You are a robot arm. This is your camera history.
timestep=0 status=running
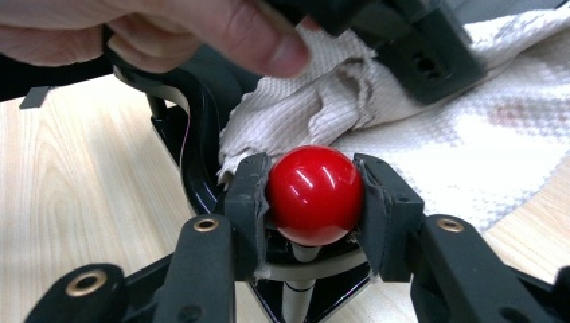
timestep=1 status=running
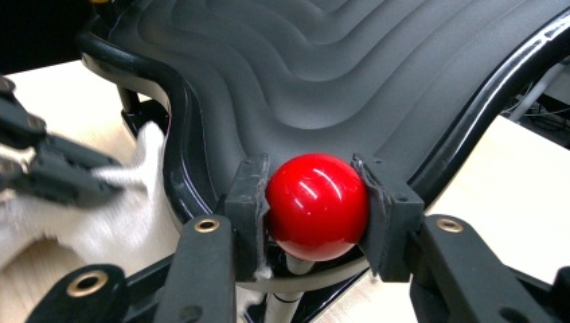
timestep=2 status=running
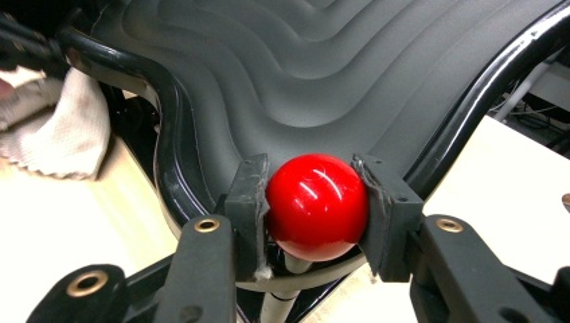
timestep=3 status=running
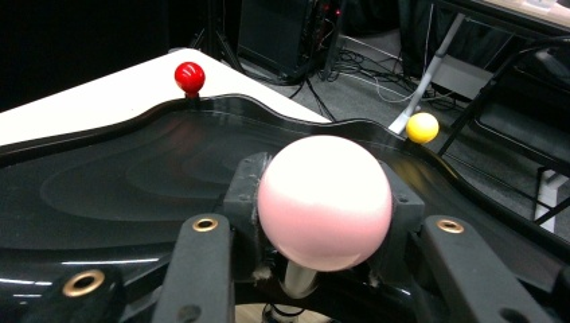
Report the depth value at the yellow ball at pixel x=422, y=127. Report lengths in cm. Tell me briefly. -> Close to 29.7 centimetres.
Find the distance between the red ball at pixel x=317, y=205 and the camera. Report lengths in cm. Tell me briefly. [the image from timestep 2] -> 8.3 centimetres, roughly.
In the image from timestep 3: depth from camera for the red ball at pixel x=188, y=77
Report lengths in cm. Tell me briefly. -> 29.1 centimetres or so.
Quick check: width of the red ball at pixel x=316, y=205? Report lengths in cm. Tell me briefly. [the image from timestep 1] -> That'd be about 2.7 centimetres.
